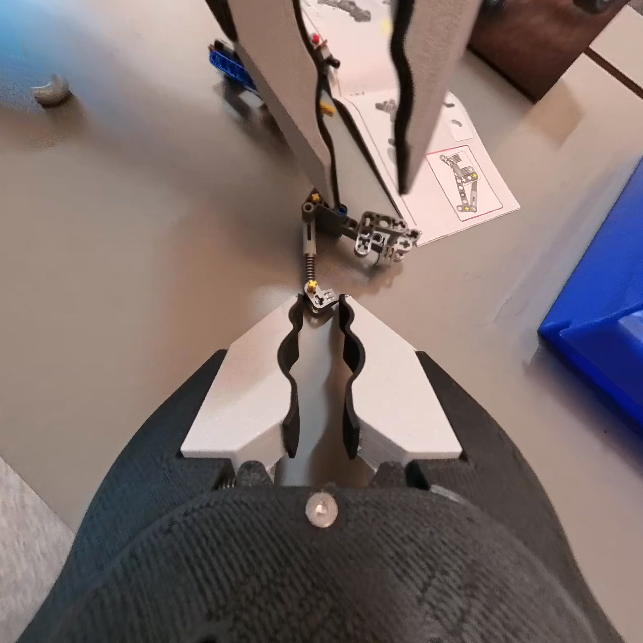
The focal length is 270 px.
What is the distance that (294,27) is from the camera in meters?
0.080

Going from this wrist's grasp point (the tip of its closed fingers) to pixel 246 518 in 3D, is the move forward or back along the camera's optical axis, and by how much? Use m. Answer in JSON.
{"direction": "back", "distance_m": 0.104}

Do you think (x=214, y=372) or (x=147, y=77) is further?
(x=147, y=77)

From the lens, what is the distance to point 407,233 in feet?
0.502

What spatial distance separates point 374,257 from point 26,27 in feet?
0.872

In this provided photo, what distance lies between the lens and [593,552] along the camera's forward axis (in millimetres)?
146

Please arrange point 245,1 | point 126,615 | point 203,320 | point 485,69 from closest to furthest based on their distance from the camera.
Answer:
point 126,615
point 245,1
point 203,320
point 485,69

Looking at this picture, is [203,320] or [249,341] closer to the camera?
[249,341]

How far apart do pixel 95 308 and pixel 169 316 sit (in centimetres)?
3.4

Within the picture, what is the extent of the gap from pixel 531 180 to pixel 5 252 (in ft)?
1.156

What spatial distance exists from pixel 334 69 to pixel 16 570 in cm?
32.7

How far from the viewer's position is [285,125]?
0.100 m

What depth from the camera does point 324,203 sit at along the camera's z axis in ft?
0.495

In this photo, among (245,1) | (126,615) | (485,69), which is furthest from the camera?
(485,69)

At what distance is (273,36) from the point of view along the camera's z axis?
0.081 m

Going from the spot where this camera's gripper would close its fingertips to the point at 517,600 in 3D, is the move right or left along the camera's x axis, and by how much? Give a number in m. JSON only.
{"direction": "right", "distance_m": 0.029}

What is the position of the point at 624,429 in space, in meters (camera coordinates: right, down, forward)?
(0.194, 0.069, 0.172)

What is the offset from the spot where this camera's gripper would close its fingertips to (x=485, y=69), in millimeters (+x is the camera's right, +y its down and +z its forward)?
(155, -224, 103)

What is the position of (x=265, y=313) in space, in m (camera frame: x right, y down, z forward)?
(-0.031, -0.004, 0.151)

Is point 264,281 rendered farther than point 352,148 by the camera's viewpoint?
No

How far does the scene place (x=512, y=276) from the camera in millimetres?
191

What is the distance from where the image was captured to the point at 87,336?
0.131 meters

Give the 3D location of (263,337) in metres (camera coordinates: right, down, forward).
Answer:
(-0.022, 0.006, 0.100)

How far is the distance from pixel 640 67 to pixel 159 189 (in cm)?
53.8

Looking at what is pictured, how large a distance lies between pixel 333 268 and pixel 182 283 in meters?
0.086

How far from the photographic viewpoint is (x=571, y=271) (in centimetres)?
20.3

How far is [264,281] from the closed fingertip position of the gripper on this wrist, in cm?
3.4
